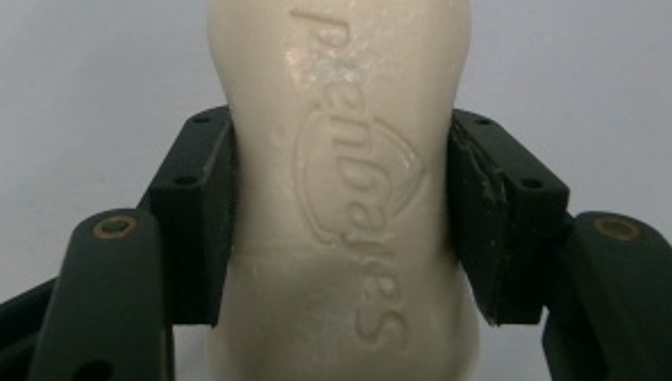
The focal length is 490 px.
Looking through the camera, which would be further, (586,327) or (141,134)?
(141,134)

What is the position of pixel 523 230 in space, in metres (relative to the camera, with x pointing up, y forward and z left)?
(-0.006, 0.076, -0.028)

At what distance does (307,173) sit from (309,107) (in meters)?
0.01

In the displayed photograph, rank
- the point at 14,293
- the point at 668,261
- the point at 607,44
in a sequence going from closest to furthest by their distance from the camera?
the point at 668,261, the point at 14,293, the point at 607,44

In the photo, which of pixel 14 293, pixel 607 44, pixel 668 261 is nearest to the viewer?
pixel 668 261

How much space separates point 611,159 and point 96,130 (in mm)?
162

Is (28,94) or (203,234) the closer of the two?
(203,234)

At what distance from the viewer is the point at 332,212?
0.262 feet

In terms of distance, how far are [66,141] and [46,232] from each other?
0.03 meters

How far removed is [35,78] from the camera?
140 mm

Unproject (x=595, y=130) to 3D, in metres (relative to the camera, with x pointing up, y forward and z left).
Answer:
(0.020, 0.163, -0.084)

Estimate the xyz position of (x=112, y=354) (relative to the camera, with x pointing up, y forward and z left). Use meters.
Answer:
(-0.017, 0.052, 0.024)

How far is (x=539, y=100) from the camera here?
161 mm

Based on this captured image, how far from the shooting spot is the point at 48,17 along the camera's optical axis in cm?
14.2

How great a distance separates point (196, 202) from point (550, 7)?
0.471 feet

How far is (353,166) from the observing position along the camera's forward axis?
0.262 ft

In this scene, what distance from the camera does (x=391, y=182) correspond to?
0.08 meters

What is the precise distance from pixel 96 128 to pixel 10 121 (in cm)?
2.5

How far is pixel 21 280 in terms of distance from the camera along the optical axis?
136 millimetres

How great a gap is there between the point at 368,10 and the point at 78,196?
0.351 feet

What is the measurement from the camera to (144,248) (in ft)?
0.22

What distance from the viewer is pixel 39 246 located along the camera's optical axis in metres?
0.14

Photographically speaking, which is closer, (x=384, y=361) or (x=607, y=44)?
(x=384, y=361)
